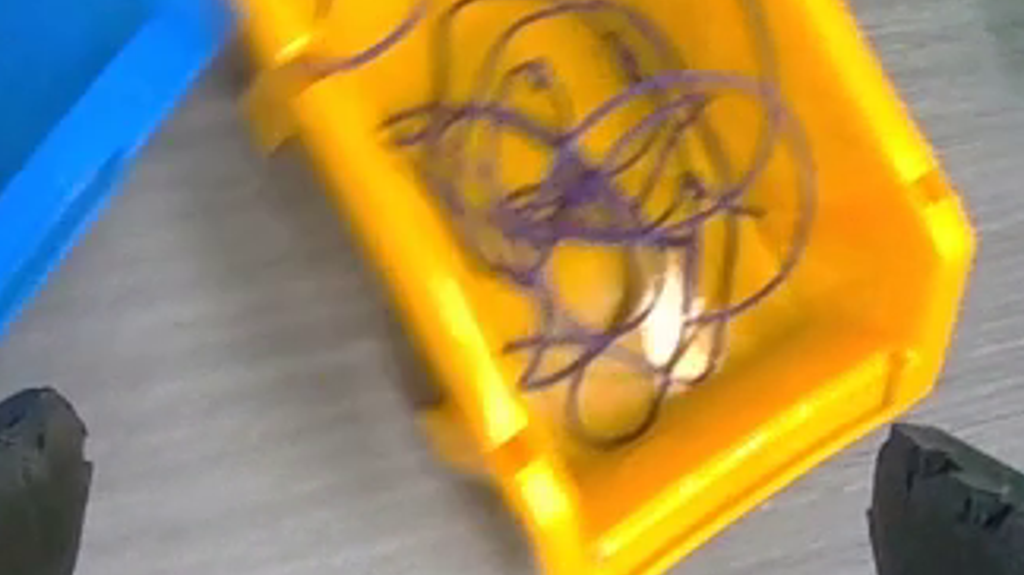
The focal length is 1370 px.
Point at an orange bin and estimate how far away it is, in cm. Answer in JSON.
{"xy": [832, 352], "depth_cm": 35.4}
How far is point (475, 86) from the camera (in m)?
0.36
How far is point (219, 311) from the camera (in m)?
0.34
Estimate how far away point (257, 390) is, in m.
0.34
